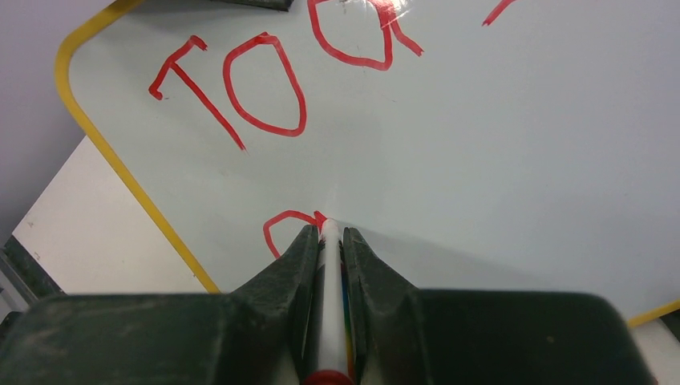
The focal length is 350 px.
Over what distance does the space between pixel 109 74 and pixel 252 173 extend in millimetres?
78

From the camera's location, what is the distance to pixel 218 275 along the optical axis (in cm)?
19.0

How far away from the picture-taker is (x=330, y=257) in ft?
0.383

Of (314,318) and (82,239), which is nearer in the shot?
(314,318)

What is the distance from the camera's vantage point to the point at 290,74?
158mm

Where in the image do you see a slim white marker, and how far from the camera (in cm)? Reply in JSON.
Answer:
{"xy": [329, 265], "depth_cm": 11.2}

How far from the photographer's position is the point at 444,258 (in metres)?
0.187

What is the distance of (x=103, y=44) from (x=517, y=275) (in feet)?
0.771

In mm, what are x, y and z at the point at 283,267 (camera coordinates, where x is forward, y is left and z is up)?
(97, 15, -21)

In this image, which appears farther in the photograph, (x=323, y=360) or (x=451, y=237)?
(x=451, y=237)

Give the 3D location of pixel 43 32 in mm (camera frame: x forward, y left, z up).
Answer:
(513, 437, 238)

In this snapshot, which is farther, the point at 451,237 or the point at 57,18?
the point at 57,18

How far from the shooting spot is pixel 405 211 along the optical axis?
0.586 ft

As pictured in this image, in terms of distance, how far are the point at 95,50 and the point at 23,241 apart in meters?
0.504

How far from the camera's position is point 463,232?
0.182 m

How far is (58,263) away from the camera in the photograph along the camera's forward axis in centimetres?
44.7

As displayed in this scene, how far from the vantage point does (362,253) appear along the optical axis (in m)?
0.109

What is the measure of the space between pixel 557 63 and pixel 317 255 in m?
0.141
